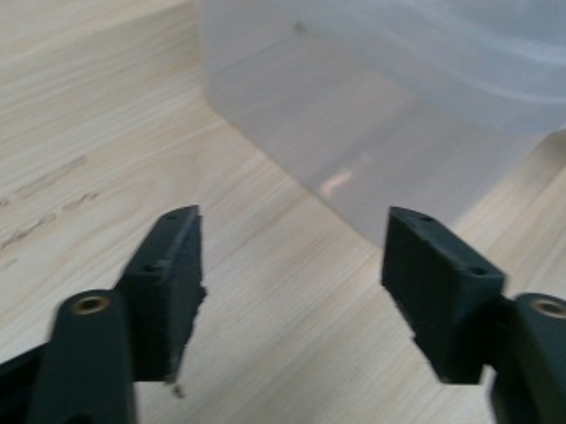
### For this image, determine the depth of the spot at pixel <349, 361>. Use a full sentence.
In camera coordinates, the spot at pixel <349, 361> has a depth of 6.5 inches.

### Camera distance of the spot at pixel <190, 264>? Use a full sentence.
The z-distance from the camera to the spot at pixel <190, 264> is 3.5 inches.

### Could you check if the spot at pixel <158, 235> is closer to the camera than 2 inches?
No

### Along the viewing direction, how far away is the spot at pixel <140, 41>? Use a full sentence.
The camera sees the spot at pixel <140, 41> at a depth of 10.6 inches.

